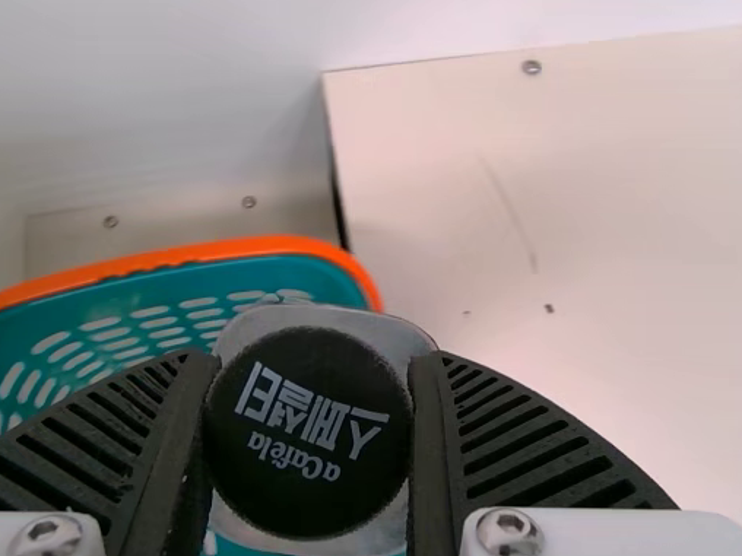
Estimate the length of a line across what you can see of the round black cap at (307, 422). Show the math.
Physical size ≈ 3.8 cm
Opposite edges: (307, 327), (307, 537)
Apparent size = 537 - 327 = 210 px
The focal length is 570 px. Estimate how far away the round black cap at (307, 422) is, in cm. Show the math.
Depth = focal length × physical size / apparent size = 570 × 3.8 / 210 = 10.3 cm
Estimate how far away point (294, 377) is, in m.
0.10
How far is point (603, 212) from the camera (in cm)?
42.0
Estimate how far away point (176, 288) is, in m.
0.38
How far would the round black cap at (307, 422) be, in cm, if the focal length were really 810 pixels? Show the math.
Depth = focal length × physical size / apparent size = 810 × 3.8 / 210 = 14.7 cm
